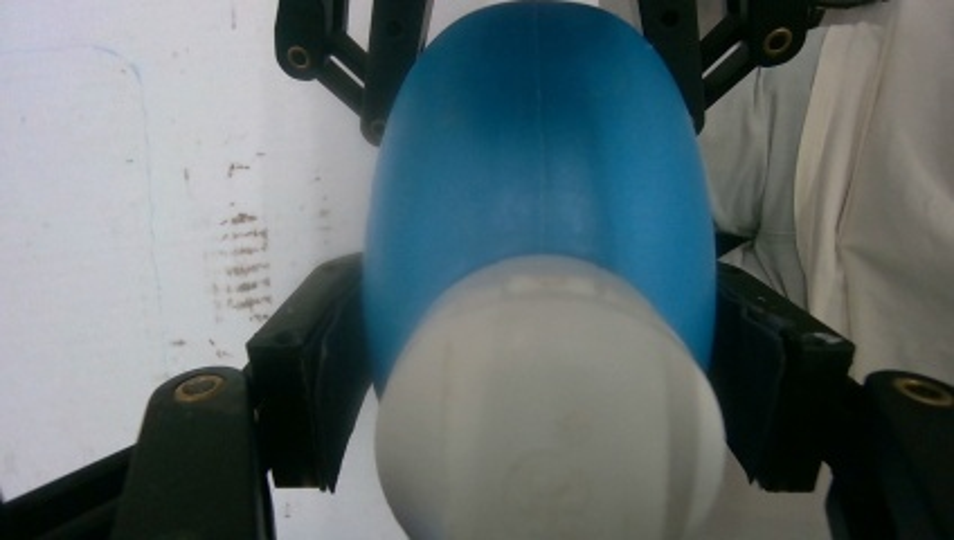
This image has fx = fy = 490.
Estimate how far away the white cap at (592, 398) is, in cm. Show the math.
True span ≈ 4.1 cm
Endpoints: (383, 398), (714, 398)
Span in the image = 714 - 383 = 331 px
Distance = focal length × true span / span in the image = 490 × 4.1 / 331 = 6.1 cm
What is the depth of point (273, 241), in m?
0.321
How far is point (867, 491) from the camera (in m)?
0.064
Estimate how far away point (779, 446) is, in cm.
7.5
